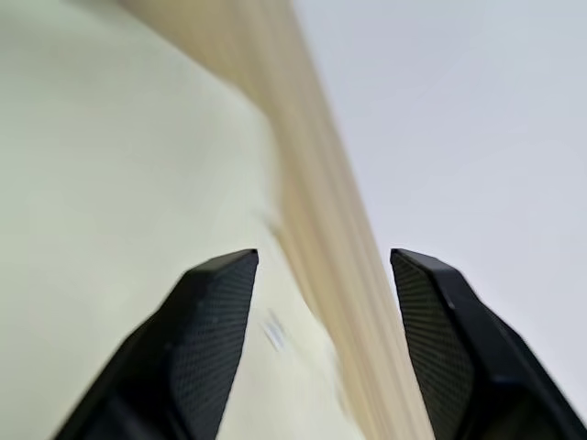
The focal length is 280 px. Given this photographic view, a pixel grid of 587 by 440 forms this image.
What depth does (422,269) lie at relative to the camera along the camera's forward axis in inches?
2.98

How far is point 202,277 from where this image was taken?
7.1cm

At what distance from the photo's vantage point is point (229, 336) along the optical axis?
7.7 centimetres

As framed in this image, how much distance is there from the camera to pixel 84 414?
46mm

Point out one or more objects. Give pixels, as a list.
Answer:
- cloth (111,184)

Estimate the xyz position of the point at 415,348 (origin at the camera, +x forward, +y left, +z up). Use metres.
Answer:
(0.080, -0.034, -0.032)

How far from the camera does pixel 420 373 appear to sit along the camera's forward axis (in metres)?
0.077

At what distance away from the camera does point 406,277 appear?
0.087 metres

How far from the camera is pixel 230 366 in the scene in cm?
7.9

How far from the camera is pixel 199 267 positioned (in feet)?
0.270
